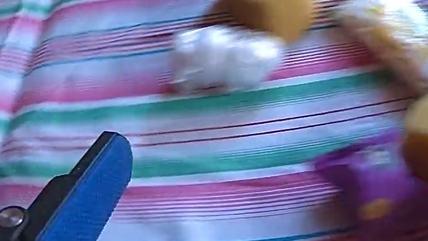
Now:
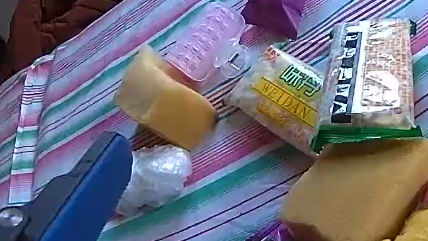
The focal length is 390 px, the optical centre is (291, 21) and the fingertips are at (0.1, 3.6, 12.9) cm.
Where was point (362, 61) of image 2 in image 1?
out of view
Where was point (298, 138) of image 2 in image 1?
[409, 68]
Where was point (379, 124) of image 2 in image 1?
out of view
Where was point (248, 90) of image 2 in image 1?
[365, 11]
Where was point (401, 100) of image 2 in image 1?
out of view
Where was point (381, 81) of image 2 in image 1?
out of view
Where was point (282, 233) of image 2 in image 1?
[401, 143]
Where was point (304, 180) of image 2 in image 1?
out of view
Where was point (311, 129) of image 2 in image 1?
[424, 63]
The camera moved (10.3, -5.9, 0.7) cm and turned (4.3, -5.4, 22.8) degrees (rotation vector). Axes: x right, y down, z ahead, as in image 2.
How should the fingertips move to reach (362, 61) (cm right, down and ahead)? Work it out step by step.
Match in image 1: out of view, so can't triangulate
Depth ≈ 21.8 cm
Right of the camera = (x - centre x) * depth / focal length = (362 - 291) * 21.8 / 390 = 4.0 cm
Down from the camera = (y - centre y) * depth / focal length = (61 - 21) * 21.8 / 390 = 2.2 cm
Offset = (right, down, depth) - fingertips = (4.0, 2.2, 21.8) - (0.1, 3.6, 12.9) = (3.9, -1.4, 8.9) cm
If I closed now, would that point be between the fingertips? no
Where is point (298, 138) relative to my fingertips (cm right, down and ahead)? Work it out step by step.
Match in image 1: (409, 68)
Lens distortion: small
Without the rotation = (409, 68) rotated by (-4.3, 5.4, -22.8) degrees = (466, 40)
Disparity in x = 466 - 298 = 168 px
Pixels from centre = 466 - 291 = 175 px
Depth = (focal length * move right - pixels from centre * move ahead) / disparity = (390 * 10.3 - 175 * 0.7) / 168 = (4017 - 122.5) / 168 = 3894.5 / 168 = 23.2 cm
Right of the camera ≈ 0.5 cm
Down from the camera ≈ 7.2 cm
Offset = (right, down, depth) - fingertips = (0.5, 7.2, 23.2) - (0.1, 3.6, 12.9) = (0.4, 3.6, 10.3) cm
If I closed now, would that point be between the fingertips? no
